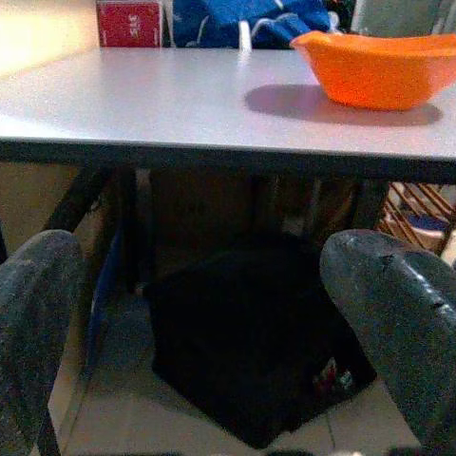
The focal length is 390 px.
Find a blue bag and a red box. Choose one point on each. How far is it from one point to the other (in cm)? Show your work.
Blue bag: at (204, 23), depth ≈ 87.5 cm
Red box: at (128, 24), depth ≈ 91.2 cm
Gap across the image ≈ 17.8 cm
Depth gap = 91.2 − 87.5 = 3.7 cm
Distance = √(gap across the image² + depth gap²) = √(17.8² + 3.7²) = 18.2 cm
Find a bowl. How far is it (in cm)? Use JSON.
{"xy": [396, 85], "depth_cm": 33.9}
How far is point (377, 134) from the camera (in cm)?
30.8
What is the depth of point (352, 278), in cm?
8.8
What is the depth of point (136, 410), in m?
0.86
